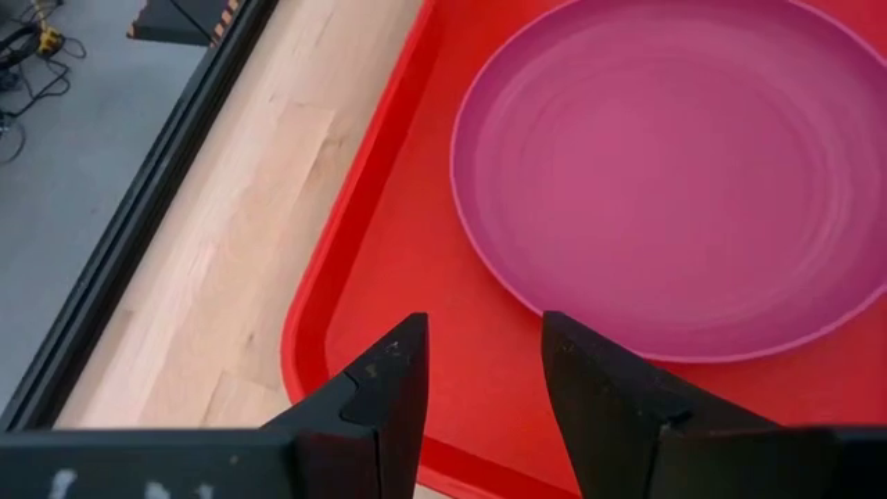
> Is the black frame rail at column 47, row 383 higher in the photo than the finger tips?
no
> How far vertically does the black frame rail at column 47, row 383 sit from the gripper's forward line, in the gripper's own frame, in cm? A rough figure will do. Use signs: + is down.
14
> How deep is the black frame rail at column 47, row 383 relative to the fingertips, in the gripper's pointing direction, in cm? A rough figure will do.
16
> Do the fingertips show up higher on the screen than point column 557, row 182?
no
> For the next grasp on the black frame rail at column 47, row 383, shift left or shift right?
left
